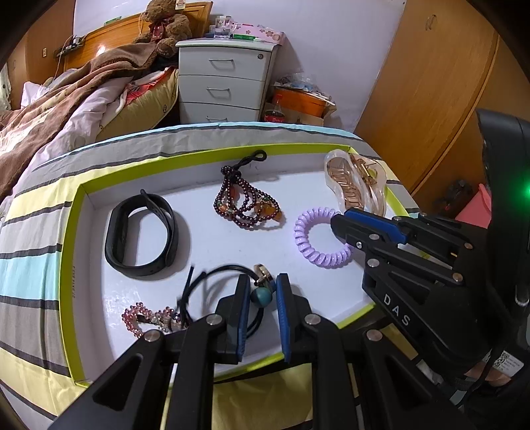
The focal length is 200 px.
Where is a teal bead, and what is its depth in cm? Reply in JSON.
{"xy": [262, 296], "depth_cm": 11.7}
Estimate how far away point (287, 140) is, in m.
0.244
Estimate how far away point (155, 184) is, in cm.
15.2
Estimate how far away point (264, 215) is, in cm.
16.1
